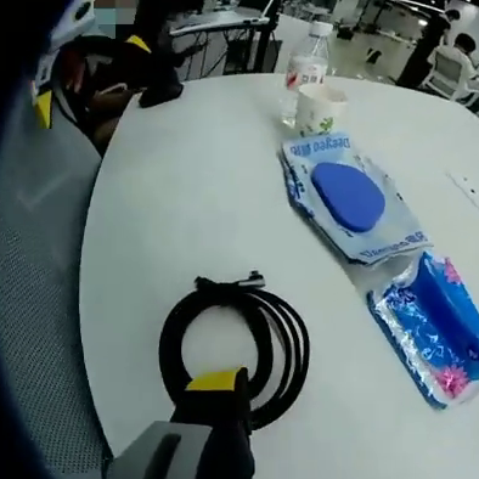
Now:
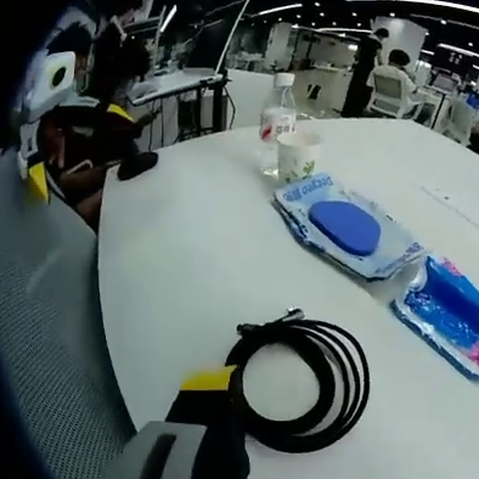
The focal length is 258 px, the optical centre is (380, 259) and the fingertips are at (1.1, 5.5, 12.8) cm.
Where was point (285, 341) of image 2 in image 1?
[237, 307]
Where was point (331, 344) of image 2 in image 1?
[281, 322]
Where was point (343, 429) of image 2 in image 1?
[275, 414]
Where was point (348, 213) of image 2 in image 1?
[354, 181]
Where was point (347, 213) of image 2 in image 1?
[353, 181]
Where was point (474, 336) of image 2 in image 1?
[452, 357]
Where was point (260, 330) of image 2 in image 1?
[215, 287]
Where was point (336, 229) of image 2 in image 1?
[334, 195]
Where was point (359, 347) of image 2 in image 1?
[306, 333]
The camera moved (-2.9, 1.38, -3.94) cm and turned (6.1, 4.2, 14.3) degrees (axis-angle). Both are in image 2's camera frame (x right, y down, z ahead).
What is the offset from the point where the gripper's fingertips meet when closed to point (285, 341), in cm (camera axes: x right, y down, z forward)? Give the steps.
Same point in image 1: (237, 307)
Lens distortion: too large to triangulate
Depth ≈ 20.9 cm
Right of the camera ≈ -8.5 cm
Down from the camera ≈ 7.3 cm
From the fingertips = (right, down, depth) − fingertips = (-8.5, 7.3, 20.9) − (1.1, 5.5, 12.8) = (-9.6, 1.8, 8.1) cm
Between the fingers? no
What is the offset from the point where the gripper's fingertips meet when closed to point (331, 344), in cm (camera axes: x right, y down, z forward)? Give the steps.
Same point in image 1: (281, 322)
Lens distortion: small
Without the rotation = (281, 322) rotated by (-6.1, -4.2, -14.3) degrees = (278, 381)
Disparity in x = 278 − 331 = -53 px
Pixels from centre = 278 − 380 = -102 px
Depth = (focal length × move right − pixels from centre × move ahead) / disparity = (258 × (-2.9) − (-102) × (-3.94)) / (-53) = (-748.2 − 401.88) / (-53) = -1150.08 / (-53) = 21.7 cm
Right of the camera ≈ -4.4 cm
Down from the camera ≈ 7.5 cm
From the fingertips = (right, down, depth) − fingertips = (-4.4, 7.5, 21.7) − (1.1, 5.5, 12.8) = (-5.5, 2.0, 8.9) cm
Between the fingers? no
